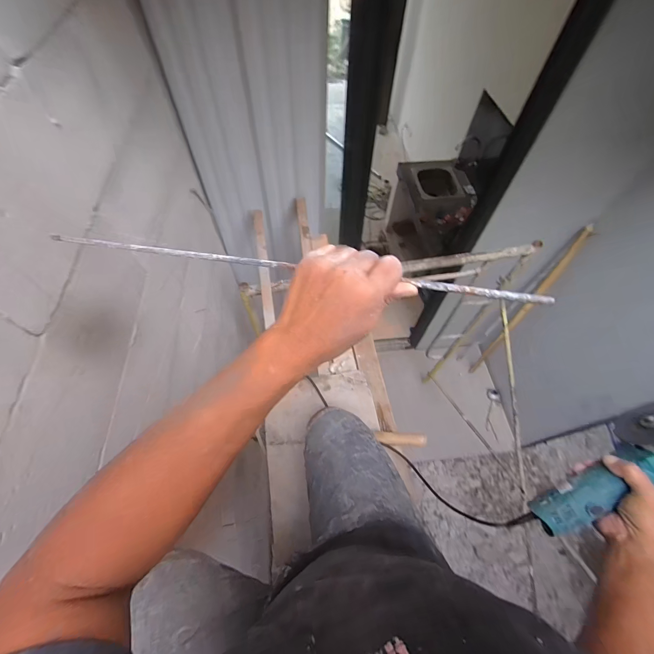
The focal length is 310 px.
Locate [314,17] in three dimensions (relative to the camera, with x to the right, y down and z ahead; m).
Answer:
(-0.036, -0.901, 0.892)

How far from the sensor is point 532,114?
1297 mm

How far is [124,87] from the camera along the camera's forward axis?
2.416 ft

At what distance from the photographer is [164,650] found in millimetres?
450

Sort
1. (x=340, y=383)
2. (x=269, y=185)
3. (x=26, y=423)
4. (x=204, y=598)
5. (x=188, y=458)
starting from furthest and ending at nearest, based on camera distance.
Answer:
(x=269, y=185) → (x=340, y=383) → (x=204, y=598) → (x=26, y=423) → (x=188, y=458)

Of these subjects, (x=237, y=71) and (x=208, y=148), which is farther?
(x=208, y=148)

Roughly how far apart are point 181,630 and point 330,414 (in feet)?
1.430

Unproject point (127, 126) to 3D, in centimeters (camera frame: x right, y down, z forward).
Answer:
(-48.1, -48.2, 73.8)

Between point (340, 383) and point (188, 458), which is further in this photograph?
point (340, 383)

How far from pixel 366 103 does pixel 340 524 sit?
135.4 cm

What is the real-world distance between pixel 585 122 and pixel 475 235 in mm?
741

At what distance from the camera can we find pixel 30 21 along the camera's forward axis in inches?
19.25

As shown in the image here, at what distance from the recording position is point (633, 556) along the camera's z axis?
414 millimetres

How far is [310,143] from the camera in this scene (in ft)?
3.834

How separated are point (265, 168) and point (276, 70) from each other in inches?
12.90

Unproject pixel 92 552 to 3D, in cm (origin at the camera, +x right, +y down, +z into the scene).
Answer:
(-15.6, 15.0, 20.4)

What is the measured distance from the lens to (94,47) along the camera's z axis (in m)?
0.653

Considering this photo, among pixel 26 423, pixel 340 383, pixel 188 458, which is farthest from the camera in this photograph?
pixel 340 383

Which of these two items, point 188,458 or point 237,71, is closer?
point 188,458

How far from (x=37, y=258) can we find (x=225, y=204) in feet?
3.291

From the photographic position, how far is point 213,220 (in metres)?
1.426

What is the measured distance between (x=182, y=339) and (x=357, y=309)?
0.855 meters

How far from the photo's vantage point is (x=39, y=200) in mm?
467
